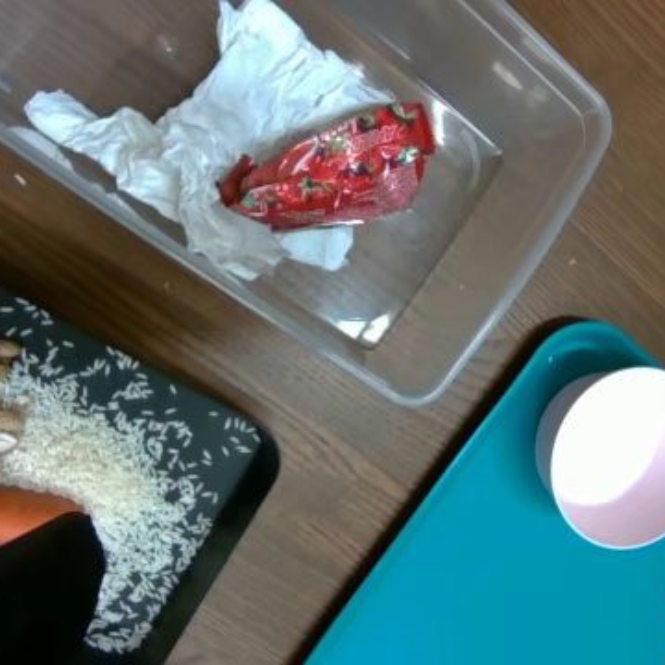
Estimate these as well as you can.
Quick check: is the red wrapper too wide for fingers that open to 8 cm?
no
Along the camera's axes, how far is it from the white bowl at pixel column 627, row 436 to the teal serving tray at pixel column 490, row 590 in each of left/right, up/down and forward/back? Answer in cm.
9.5 cm left, 11.0 cm down, 0.6 cm forward
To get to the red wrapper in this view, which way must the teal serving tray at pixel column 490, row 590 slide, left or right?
left
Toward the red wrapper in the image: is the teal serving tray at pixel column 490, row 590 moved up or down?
up
